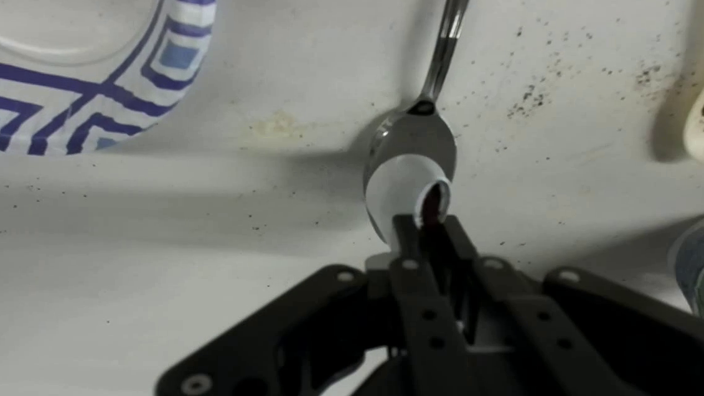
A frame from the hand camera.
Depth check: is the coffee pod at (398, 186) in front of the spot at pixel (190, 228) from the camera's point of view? Yep.
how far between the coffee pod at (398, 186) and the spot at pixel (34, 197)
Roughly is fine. 19 cm.
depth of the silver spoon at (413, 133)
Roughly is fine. 20 cm.
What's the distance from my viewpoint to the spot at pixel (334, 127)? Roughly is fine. 21 cm.
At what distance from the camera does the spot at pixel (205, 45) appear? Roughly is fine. 15 cm.
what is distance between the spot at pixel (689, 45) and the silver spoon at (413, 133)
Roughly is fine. 11 cm.
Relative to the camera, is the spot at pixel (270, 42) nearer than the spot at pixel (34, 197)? Yep.
